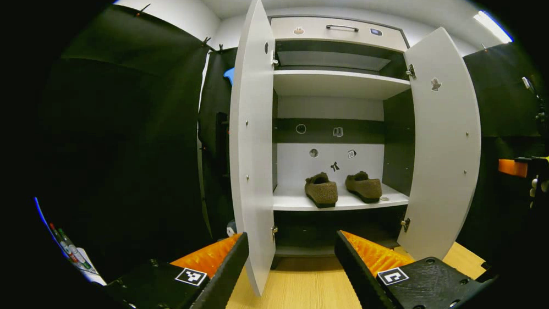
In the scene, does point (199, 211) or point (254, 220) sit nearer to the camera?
point (254, 220)

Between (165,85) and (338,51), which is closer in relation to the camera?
(338,51)

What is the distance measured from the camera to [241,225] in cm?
24.4

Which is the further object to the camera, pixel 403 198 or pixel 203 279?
pixel 403 198

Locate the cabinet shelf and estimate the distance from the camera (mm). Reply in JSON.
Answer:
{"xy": [298, 201], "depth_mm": 524}

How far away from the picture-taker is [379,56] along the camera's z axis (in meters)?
0.48

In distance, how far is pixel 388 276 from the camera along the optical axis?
2.14 inches

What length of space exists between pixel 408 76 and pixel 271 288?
0.90m

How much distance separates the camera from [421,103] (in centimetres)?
35.4

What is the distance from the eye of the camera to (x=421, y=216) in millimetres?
332

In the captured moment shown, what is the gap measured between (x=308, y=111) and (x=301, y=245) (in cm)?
58.0

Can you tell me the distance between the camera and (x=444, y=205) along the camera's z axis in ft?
0.80

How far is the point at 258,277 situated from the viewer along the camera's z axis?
27.3 cm

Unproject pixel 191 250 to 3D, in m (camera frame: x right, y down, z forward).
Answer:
(-0.541, 0.657, 0.850)

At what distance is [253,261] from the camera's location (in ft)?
0.87

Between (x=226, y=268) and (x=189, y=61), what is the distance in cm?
114.5

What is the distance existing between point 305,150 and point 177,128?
68.5 centimetres

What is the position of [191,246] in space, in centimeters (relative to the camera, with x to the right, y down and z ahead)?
(-53.7, 62.8, 85.9)
